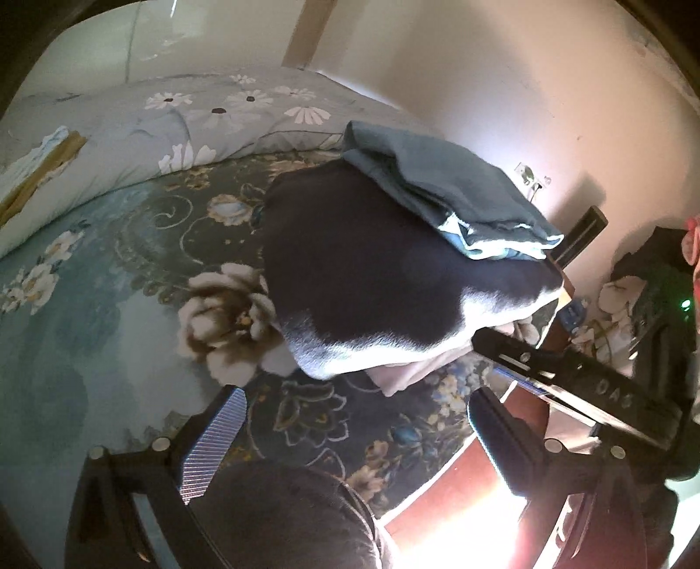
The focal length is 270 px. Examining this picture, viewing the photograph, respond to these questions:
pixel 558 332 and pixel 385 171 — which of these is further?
pixel 558 332

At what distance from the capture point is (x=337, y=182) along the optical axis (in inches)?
8.84

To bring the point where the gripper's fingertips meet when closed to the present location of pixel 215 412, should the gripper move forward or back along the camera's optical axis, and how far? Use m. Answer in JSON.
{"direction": "back", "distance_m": 0.047}

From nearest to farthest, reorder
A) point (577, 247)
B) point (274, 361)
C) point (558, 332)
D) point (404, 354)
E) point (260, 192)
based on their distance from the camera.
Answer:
point (404, 354), point (274, 361), point (260, 192), point (577, 247), point (558, 332)

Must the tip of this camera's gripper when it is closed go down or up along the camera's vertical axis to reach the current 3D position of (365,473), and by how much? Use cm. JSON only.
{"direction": "down", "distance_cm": 14.5}

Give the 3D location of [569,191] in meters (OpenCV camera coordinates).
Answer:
(1.426, -0.750, 1.218)

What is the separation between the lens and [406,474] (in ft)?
0.846

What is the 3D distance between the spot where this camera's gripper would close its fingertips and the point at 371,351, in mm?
58

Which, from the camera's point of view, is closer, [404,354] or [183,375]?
[404,354]

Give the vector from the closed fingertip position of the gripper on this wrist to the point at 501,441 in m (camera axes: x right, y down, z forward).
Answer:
(0.053, 0.014, -0.054)

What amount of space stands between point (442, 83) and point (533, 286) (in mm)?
2267

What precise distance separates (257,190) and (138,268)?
240mm

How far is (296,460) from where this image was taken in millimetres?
229

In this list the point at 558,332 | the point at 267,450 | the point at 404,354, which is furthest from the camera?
the point at 558,332

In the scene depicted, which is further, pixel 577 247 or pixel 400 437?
pixel 577 247

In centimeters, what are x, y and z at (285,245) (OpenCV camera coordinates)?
(-5.1, -4.3, 18.9)

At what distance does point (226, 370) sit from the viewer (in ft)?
0.816

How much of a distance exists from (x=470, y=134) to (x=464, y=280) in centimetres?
207.7

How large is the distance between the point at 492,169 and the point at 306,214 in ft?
0.803

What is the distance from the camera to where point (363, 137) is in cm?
20.7

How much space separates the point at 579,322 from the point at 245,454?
1994 mm

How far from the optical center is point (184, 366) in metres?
0.234

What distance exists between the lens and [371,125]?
0.212 m

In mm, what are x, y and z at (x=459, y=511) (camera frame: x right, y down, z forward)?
(357, 700, 654)

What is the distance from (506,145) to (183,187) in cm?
197.4

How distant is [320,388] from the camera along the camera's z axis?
0.896 feet

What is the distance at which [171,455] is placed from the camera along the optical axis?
0.197 ft
